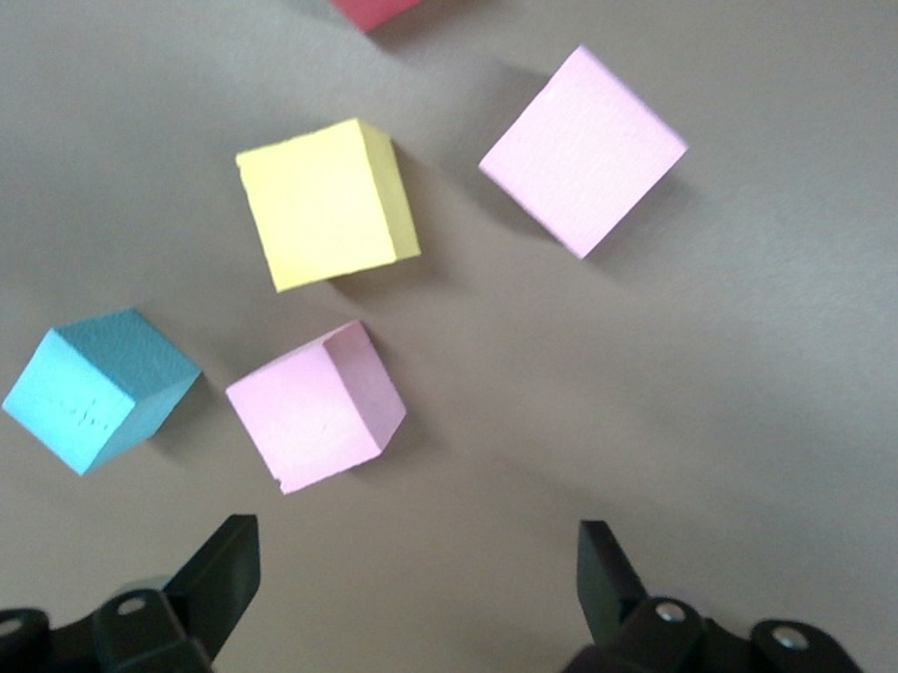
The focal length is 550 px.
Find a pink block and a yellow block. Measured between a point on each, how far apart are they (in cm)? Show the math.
Pink block: at (584, 153), depth ≈ 22.1 cm
Yellow block: at (326, 192), depth ≈ 24.1 cm
Gap in the image plane ≈ 11.0 cm
Depth gap = 24.1 − 22.1 = 2.0 cm
Straight-line distance = √(gap in the image plane² + depth gap²) = √(11.0² + 2.0²) = 11.2 cm
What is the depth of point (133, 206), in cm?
31.9
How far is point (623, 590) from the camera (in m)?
0.116
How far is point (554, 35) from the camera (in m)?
0.268
